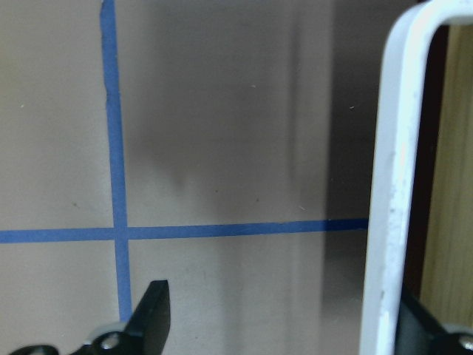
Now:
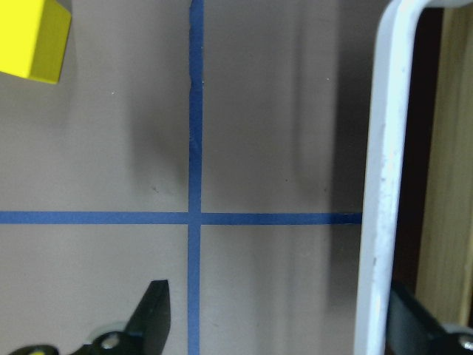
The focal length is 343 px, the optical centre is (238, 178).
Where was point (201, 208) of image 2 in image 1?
[127, 223]
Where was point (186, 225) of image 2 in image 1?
[112, 241]
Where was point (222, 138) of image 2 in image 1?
[145, 150]
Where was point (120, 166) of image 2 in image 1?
[36, 182]
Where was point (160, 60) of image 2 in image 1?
[71, 70]
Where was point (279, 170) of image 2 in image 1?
[208, 180]
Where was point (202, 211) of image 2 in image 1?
[128, 225]
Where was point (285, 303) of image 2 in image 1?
[223, 314]
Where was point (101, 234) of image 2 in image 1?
[21, 253]
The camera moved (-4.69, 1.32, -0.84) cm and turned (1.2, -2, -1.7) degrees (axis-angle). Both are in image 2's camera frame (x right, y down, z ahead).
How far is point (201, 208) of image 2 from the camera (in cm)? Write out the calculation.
Same point in image 1: (127, 223)
Lens distortion: small
With the camera's turn undone = (127, 223) rotated by (-1.2, 2, 1.7) degrees = (138, 227)
Shift in x = 138 - 201 = -63 px
Pixels from centre = 138 - 238 = -100 px
Depth = (focal length × move right - pixels from centre × move ahead) / shift = (343 × (-4.69) - (-100) × (-0.84)) / (-63) = (-1608.67 - 84) / (-63) = -1692.67 / (-63) = 26.9 cm
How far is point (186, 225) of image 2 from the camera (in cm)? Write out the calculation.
Same point in image 1: (112, 241)
Lens distortion: small
With the camera's turn undone = (112, 241) rotated by (-1.2, 2, 1.7) degrees = (123, 244)
Shift in x = 123 - 186 = -63 px
Pixels from centre = 123 - 238 = -115 px
Depth = (focal length × move right - pixels from centre × move ahead) / shift = (343 × (-4.69) - (-115) × (-0.84)) / (-63) = (-1608.67 - 96.6) / (-63) = -1705.27 / (-63) = 27.1 cm
